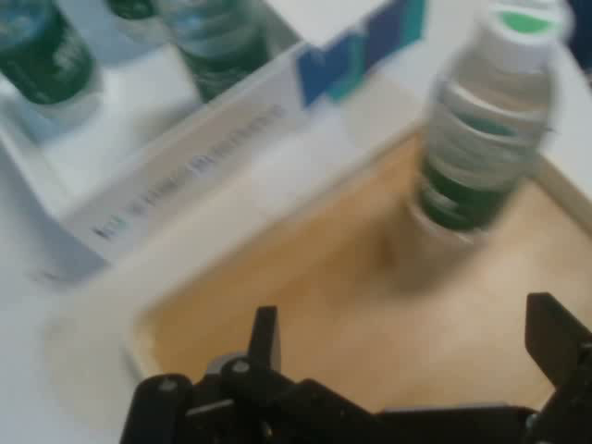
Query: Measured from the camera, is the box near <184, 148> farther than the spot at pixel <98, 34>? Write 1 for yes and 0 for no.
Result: 0
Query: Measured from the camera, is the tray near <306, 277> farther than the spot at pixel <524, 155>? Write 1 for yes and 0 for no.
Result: 1
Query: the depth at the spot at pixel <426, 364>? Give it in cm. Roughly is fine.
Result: 32 cm
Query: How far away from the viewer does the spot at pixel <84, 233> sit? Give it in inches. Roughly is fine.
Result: 13 in
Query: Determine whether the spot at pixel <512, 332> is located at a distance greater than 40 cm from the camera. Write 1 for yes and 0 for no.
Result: 0
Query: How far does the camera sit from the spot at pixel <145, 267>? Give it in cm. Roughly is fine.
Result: 37 cm
